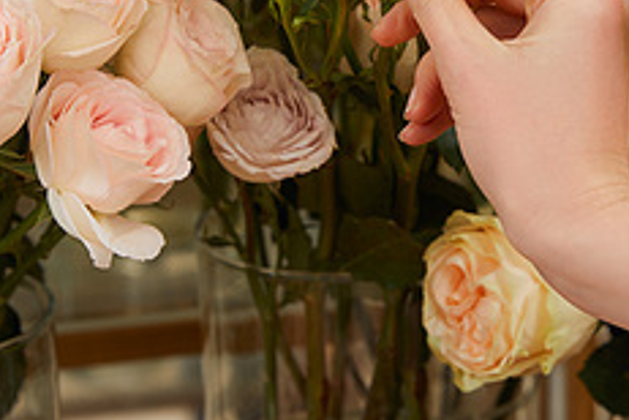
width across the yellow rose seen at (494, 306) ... 7.8 centimetres.
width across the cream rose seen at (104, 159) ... 7.7 centimetres.
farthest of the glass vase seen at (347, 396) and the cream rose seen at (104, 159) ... The glass vase.
